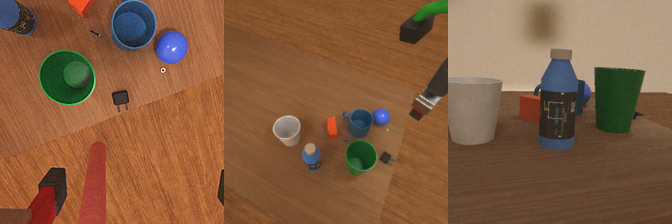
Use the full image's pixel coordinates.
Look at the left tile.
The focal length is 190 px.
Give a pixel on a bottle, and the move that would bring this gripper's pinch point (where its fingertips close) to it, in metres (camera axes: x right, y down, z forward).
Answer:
[6, 15], offset (-0.174, -0.187, 0.187)

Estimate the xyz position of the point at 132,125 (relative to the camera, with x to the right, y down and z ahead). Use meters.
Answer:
(0.127, 0.080, 1.121)

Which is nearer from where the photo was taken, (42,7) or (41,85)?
(41,85)

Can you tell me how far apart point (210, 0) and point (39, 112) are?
1.490 ft

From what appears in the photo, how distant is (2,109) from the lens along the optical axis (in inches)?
17.37

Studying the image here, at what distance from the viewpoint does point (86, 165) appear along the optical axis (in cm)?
117.4

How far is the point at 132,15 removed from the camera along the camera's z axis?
1.299 feet

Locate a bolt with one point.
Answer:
[96, 33]

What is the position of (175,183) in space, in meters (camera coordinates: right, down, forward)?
(0.432, 0.486, 1.233)

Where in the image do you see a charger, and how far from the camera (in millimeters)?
[120, 99], 424 millimeters

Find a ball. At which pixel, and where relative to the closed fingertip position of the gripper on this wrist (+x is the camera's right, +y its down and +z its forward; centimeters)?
[171,47], offset (9.8, -16.8, 24.3)

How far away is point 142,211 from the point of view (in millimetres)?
1277

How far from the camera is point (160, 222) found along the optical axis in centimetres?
130.6

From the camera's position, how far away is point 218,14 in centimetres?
40.2

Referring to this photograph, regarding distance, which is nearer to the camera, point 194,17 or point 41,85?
point 41,85

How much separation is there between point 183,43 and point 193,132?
0.92 m

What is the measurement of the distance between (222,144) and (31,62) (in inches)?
48.01

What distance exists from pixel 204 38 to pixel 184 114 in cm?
76.2

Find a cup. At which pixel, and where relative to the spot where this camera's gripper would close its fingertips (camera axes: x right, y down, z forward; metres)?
(66, 77), offset (-0.116, -0.118, 0.312)

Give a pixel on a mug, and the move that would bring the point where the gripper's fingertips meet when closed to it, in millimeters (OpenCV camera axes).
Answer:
[132, 25], offset (26, -228, 289)

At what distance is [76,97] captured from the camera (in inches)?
14.24

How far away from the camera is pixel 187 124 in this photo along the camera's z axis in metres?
1.13
